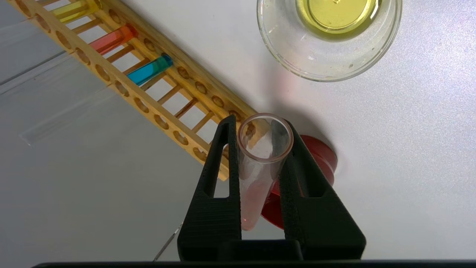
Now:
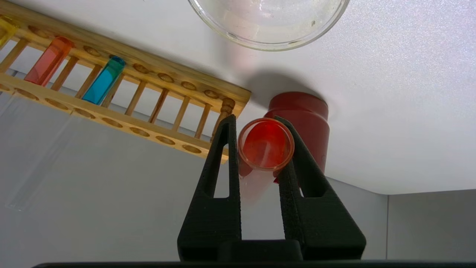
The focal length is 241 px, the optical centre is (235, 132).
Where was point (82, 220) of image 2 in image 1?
[62, 195]
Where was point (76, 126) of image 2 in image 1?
[98, 109]
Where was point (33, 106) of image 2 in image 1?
[71, 78]
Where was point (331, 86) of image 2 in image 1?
[347, 140]
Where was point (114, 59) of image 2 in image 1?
[164, 57]
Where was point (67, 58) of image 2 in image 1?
[124, 44]
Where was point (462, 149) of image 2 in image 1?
[460, 250]
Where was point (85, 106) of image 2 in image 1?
[126, 82]
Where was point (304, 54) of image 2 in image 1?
[331, 100]
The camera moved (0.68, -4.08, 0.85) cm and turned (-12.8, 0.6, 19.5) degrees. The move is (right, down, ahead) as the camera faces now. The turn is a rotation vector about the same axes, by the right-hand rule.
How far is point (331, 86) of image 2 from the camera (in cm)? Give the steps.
Same point in image 1: (347, 140)
Lens distortion: small
Corrected for the turn = (347, 140) rotated by (12.8, -0.6, -19.5) degrees = (335, 48)
Parallax in y = 48 - 86 = -38 px
Pixels from centre = 48 - 132 = -84 px
Depth = (focal length * move down - pixels from centre * move ahead) / parallax = (241 * (-4.08) - (-84) * 0.85) / (-38) = (-983.28 - (-71.4)) / (-38) = -911.88 / (-38) = 24.0 cm
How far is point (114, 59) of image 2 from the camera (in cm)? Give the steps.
Same point in image 1: (164, 57)
Lens distortion: small
Corrected for the turn = (164, 57) rotated by (12.8, -0.6, -19.5) degrees = (122, 26)
Parallax in y = 26 - 59 = -33 px
Pixels from centre = 26 - 132 = -106 px
Depth = (focal length * move down - pixels from centre * move ahead) / parallax = (241 * (-4.08) - (-106) * 0.85) / (-33) = (-983.28 - (-90.1)) / (-33) = -893.18 / (-33) = 27.1 cm
